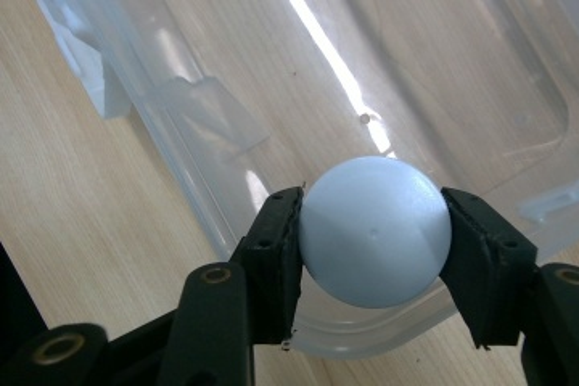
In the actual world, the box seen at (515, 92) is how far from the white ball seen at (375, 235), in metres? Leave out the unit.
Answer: 0.164
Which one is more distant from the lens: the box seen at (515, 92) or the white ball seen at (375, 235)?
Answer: box
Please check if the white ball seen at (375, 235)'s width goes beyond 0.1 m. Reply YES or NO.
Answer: NO.
